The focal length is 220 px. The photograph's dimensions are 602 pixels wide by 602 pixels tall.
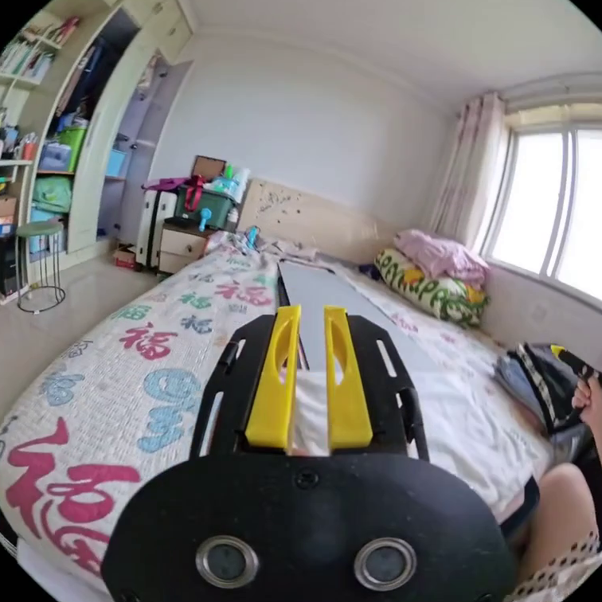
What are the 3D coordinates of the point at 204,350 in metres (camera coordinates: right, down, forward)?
(-0.262, 0.134, 0.567)

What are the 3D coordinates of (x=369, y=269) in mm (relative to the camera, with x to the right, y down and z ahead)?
(805, -372, 2559)

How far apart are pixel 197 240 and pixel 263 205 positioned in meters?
0.937

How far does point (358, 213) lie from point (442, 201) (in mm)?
1121

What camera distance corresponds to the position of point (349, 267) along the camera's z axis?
8.669ft

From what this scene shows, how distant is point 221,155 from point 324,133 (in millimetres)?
1292

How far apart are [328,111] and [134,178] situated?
2.665 meters

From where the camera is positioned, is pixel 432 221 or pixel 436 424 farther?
pixel 432 221

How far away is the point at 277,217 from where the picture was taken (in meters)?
2.594

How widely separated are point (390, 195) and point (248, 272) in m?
2.344

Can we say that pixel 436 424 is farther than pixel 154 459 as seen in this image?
Yes

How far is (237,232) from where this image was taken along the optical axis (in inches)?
100.12

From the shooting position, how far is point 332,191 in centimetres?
258.3

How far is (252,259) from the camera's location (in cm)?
177.7

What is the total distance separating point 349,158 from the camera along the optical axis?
2451 mm

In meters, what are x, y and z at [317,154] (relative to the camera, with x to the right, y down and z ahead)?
(0.185, -1.807, 2.414)

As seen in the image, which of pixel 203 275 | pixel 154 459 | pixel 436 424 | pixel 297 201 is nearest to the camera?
pixel 154 459

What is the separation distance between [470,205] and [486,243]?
18.96 inches

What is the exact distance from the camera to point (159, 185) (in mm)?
1915

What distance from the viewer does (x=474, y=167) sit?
5.953 ft

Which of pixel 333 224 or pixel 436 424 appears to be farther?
pixel 333 224

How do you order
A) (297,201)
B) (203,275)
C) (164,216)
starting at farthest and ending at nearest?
(297,201) > (164,216) > (203,275)

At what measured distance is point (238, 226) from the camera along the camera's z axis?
8.378ft
